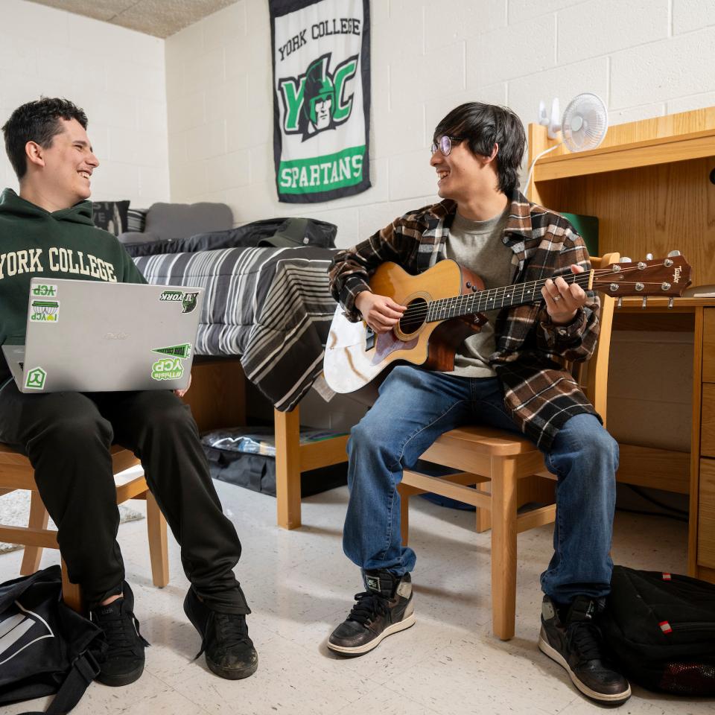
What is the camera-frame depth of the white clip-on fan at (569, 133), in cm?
185.2
